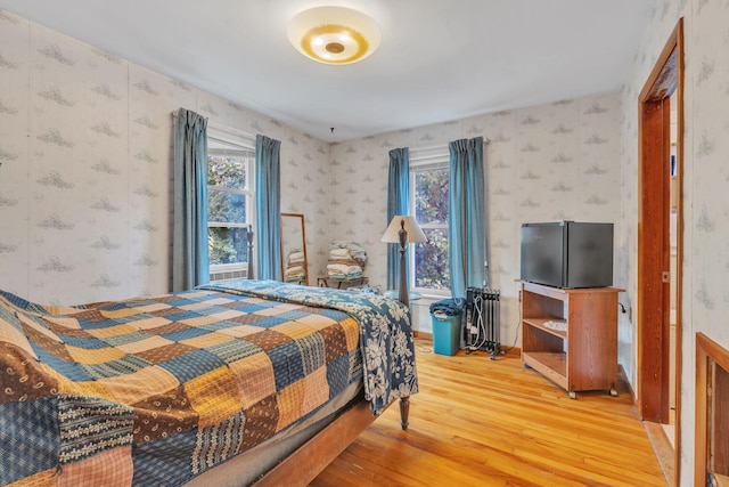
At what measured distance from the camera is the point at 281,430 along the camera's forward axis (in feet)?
4.17

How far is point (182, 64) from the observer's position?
8.67ft

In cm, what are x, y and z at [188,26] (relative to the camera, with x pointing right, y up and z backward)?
(-111, 137, -216)

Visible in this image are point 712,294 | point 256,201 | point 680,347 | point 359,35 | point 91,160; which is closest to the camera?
point 712,294

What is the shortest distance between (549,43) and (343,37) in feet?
4.74

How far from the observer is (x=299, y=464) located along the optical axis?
1362 mm

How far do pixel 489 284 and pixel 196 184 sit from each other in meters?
3.04

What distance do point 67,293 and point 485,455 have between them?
2832 millimetres

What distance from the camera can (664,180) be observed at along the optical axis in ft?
7.07

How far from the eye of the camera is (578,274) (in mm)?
2678

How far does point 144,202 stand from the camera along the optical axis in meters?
2.73

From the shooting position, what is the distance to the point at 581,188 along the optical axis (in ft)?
10.8

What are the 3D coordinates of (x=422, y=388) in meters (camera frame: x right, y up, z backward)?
(0.46, -1.17, -2.76)

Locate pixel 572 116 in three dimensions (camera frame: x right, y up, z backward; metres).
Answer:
(2.00, 1.22, -3.30)

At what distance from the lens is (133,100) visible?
2648 mm

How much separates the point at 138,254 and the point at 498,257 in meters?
3.36

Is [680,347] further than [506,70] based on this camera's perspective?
No

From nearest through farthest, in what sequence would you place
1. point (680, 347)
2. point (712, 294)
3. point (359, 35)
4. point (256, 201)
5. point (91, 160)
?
point (712, 294) → point (680, 347) → point (359, 35) → point (91, 160) → point (256, 201)

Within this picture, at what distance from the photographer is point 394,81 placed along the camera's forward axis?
290cm

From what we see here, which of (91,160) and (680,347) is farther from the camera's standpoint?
(91,160)

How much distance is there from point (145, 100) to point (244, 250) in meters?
1.58

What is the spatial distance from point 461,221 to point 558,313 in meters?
1.29

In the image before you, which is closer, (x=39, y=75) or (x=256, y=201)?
(x=39, y=75)
